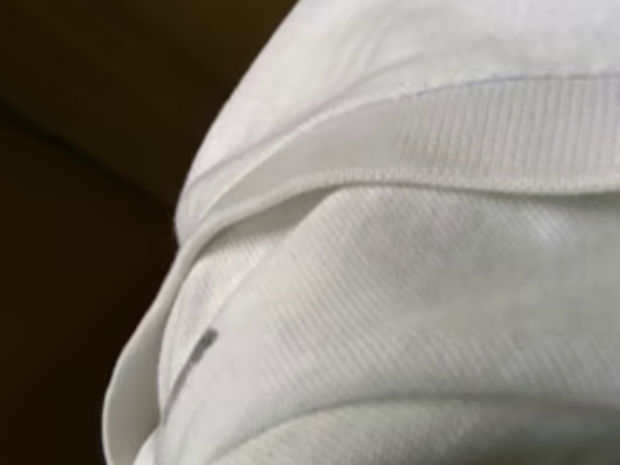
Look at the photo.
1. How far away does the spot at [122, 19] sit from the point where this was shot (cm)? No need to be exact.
approximately 46 centimeters
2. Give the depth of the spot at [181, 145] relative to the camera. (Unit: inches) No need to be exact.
approximately 21 inches
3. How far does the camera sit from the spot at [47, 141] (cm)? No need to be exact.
approximately 47 centimeters
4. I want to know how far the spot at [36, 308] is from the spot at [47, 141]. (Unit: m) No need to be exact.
approximately 0.12 meters
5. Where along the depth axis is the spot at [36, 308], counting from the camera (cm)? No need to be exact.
approximately 44 centimeters
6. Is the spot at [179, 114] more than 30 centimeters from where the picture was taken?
yes
